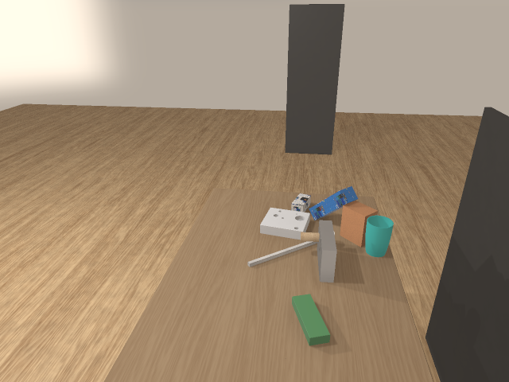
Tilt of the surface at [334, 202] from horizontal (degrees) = 90
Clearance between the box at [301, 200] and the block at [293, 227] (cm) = 3.1
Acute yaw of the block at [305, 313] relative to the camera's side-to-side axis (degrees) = 79
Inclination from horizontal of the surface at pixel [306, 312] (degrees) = 0
